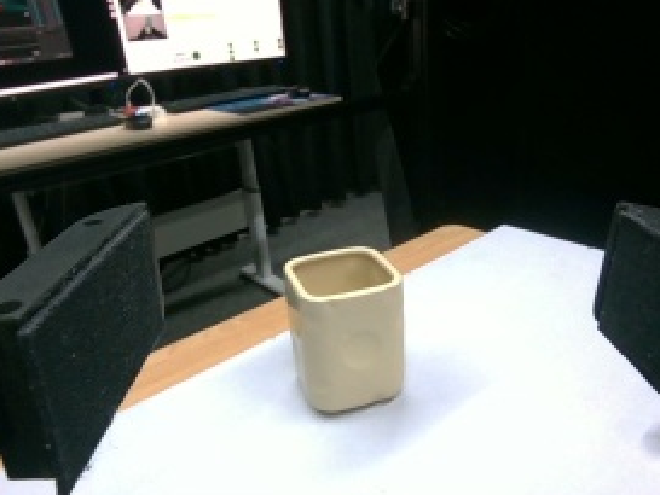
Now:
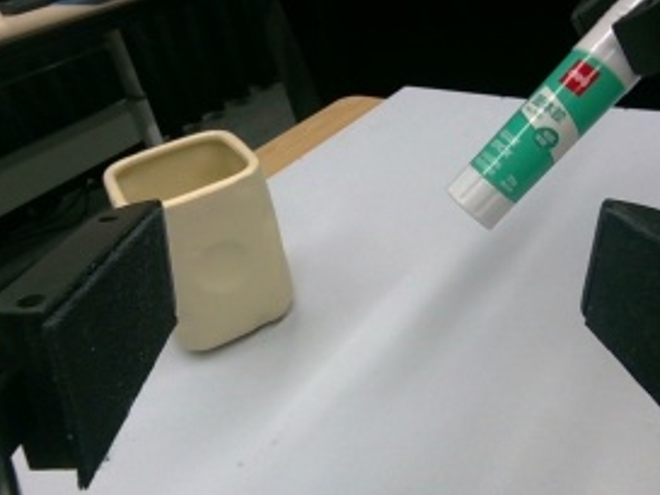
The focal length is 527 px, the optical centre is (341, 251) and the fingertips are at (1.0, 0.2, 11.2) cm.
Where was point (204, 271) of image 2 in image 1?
[348, 350]
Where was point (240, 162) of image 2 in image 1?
[385, 275]
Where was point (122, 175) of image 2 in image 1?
[295, 269]
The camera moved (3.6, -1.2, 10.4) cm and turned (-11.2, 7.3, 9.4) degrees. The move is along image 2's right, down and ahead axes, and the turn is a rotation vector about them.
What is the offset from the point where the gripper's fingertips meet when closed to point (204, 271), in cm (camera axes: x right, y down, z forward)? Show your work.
Same point in image 1: (348, 350)
Lens distortion: small
Corrected for the turn = (348, 350) rotated by (11.2, -7.3, -9.4) degrees = (289, 249)
Parallax in x = 289 - 204 = 85 px
Pixels from centre = 289 - 341 = -52 px
Depth = (focal length × move right - pixels from centre × move ahead) / parallax = (527 × 3.6 - (-52) × 10.4) / 85 = (1897.2 - (-540.8)) / 85 = 2438 / 85 = 28.7 cm
Right of the camera = (x - centre x) × depth / focal length = (204 - 341) × 28.7 / 527 = -7.5 cm
Down from the camera = (y - centre y) × depth / focal length = (271 - 251) × 28.7 / 527 = 1.1 cm
Offset = (right, down, depth) - fingertips = (-7.5, 1.1, 28.7) - (1.0, 0.2, 11.2) = (-8.5, 0.9, 17.5) cm
Between the fingers? no
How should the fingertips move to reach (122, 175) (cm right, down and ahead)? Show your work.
Same point in image 1: (295, 269)
Lens distortion: small
Corrected for the turn = (295, 269) rotated by (11.2, -7.3, -9.4) degrees = (220, 178)
Parallax in x = 220 - 122 = 98 px
Pixels from centre = 220 - 341 = -121 px
Depth = (focal length × move right - pixels from centre × move ahead) / parallax = (527 × 3.6 - (-121) × 10.4) / 98 = (1897.2 - (-1258.4)) / 98 = 3155.6 / 98 = 32.2 cm
Right of the camera = (x - centre x) × depth / focal length = (122 - 341) × 32.2 / 527 = -13.4 cm
Down from the camera = (y - centre y) × depth / focal length = (175 - 251) × 32.2 / 527 = -4.6 cm
Offset = (right, down, depth) - fingertips = (-13.4, -4.6, 32.2) - (1.0, 0.2, 11.2) = (-14.4, -4.8, 21.0) cm
Between the fingers? no
